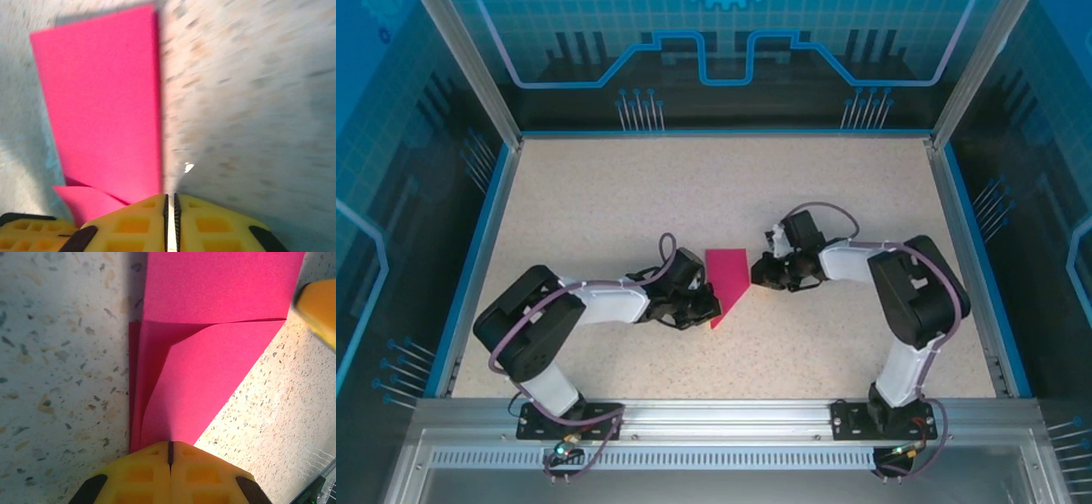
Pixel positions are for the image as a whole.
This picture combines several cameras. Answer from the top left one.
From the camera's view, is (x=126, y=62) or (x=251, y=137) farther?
(x=126, y=62)

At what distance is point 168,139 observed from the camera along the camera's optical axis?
0.09 metres

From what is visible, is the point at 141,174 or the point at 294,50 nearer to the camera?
the point at 294,50

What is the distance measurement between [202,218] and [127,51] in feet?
0.26

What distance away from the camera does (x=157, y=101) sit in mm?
92

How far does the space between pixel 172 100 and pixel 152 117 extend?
0.01 m

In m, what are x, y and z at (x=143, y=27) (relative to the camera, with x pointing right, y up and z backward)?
(-0.011, 0.043, -0.088)

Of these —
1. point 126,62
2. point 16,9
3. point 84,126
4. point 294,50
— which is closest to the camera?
point 294,50

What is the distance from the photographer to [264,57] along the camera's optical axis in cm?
6.2

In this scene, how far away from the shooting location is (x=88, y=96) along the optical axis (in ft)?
0.40

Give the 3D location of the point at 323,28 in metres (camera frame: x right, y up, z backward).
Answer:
(0.040, 0.026, -0.052)

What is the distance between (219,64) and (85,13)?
8.7 cm

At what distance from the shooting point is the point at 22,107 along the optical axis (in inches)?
8.18

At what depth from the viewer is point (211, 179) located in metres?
0.08

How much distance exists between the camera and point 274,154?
0.214 ft

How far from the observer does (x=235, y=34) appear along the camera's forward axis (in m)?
0.07

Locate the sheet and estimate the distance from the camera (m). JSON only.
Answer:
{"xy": [105, 105], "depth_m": 0.115}

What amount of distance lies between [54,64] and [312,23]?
0.477ft
